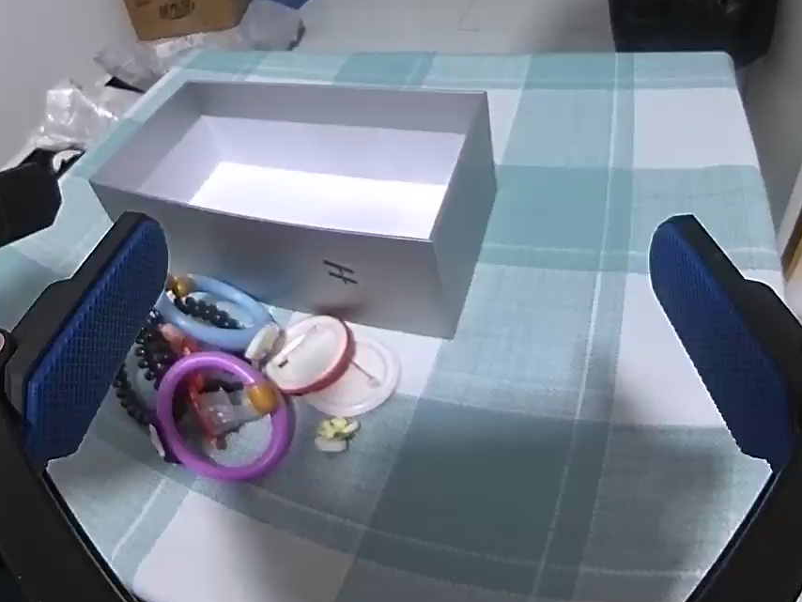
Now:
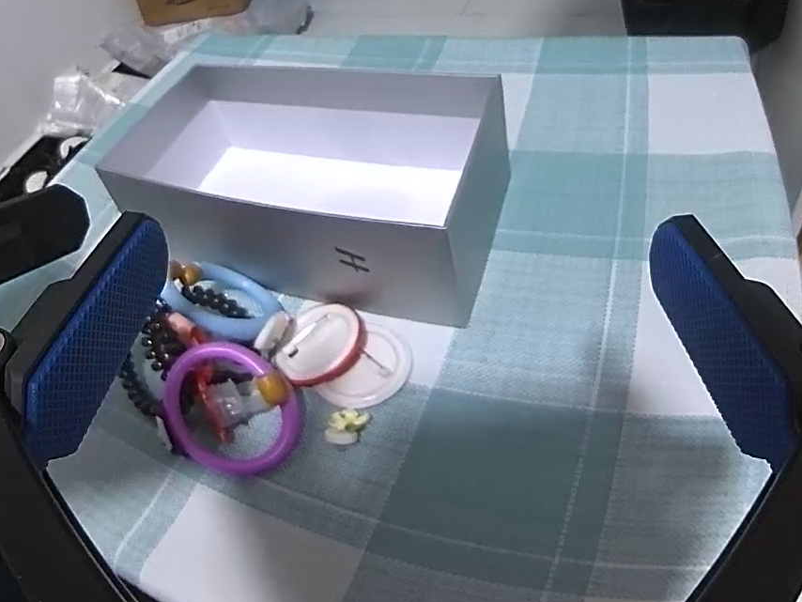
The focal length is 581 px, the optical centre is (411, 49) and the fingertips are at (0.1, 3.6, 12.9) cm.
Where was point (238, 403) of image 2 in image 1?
[229, 412]
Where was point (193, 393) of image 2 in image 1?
[186, 401]
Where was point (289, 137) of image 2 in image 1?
[280, 152]
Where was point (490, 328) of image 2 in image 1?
[478, 340]
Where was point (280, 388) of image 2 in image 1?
[270, 397]
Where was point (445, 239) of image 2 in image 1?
[432, 253]
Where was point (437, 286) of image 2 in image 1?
[424, 299]
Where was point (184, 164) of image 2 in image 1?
[176, 178]
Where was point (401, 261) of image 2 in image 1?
[389, 274]
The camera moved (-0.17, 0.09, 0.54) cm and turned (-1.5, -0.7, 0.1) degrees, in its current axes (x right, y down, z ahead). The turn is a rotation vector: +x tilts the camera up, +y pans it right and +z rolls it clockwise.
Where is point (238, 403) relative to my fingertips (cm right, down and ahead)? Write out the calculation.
Match in image 1: (229, 412)
Lens distortion: too large to triangulate
Depth ≈ 18.7 cm
Right of the camera ≈ -6.7 cm
Down from the camera ≈ 13.7 cm
From the fingertips = (right, down, depth) − fingertips = (-6.7, 13.7, 18.7) − (0.1, 3.6, 12.9) = (-6.8, 10.1, 5.8) cm
Between the fingers? no
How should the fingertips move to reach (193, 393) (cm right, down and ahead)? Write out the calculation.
Match in image 1: (186, 401)
Lens distortion: too large to triangulate
Depth ≈ 18.7 cm
Right of the camera ≈ -8.5 cm
Down from the camera ≈ 13.5 cm
From the fingertips = (right, down, depth) − fingertips = (-8.5, 13.5, 18.7) − (0.1, 3.6, 12.9) = (-8.6, 9.9, 5.8) cm
Between the fingers? no
